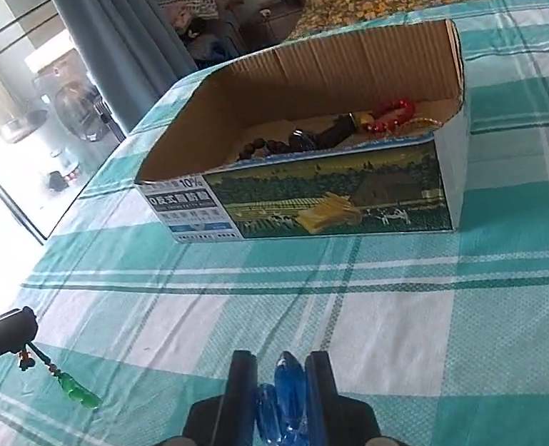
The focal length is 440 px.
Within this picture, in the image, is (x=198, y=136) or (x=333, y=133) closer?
(x=333, y=133)

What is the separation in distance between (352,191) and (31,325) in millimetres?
230

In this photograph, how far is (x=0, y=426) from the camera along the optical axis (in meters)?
0.340

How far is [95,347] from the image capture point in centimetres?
37.2

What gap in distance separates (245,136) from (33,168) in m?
2.985

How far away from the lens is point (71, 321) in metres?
0.419

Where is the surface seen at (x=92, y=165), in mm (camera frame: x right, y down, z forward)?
(-1232, -402, 2786)

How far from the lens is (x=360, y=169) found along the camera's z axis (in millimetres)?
292

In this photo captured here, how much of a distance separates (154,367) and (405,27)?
0.386 m

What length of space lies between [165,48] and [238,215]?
1.851 metres

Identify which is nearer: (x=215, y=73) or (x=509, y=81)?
(x=509, y=81)

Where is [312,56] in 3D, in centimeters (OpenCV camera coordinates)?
(4.1, -18.2, 45.2)

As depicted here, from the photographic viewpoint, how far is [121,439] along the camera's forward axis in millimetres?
283

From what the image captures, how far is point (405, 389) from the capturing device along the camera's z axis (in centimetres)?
23.2

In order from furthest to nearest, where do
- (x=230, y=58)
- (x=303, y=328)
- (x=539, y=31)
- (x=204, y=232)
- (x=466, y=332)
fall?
(x=230, y=58)
(x=539, y=31)
(x=204, y=232)
(x=303, y=328)
(x=466, y=332)

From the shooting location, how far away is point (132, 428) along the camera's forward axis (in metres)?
0.288

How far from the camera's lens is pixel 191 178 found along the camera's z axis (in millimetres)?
356
